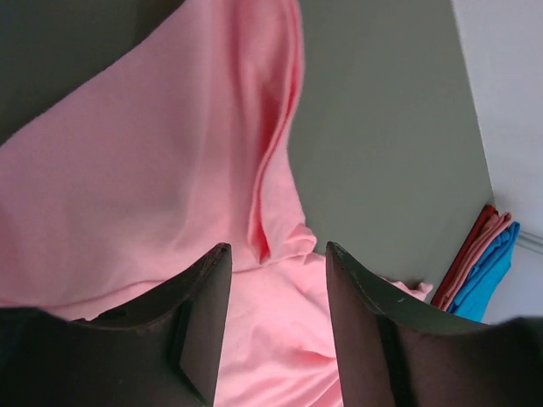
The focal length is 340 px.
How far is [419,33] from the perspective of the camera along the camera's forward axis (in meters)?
0.25

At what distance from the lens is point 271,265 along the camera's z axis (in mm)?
222

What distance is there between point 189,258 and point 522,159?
0.48 meters

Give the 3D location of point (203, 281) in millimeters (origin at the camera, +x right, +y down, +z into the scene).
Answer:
(-20, 23, 99)

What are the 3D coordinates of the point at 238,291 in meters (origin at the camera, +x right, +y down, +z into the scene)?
(-0.020, 0.054, 0.210)

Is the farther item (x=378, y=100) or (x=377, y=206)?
(x=377, y=206)

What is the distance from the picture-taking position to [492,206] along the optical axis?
665mm

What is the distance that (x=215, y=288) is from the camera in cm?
11.4

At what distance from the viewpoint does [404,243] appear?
1.282ft

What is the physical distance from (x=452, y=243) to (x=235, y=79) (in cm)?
52.5

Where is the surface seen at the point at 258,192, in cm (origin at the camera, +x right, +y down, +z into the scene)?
(-0.7, -0.6, 18.9)

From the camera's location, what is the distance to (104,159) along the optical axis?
5.08 inches

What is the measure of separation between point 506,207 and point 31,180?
0.78m

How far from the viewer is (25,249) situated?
0.399 feet

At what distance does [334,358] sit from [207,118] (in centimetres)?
27.5

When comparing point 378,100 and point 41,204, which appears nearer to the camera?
point 41,204

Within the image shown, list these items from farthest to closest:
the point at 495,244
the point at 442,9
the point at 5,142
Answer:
1. the point at 495,244
2. the point at 442,9
3. the point at 5,142

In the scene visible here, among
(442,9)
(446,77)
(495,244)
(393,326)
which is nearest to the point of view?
(393,326)

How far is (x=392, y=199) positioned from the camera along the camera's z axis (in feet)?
1.06

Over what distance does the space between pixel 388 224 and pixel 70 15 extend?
304 millimetres

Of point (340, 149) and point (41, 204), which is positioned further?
point (340, 149)

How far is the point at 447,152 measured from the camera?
379mm

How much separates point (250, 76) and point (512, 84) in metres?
0.29
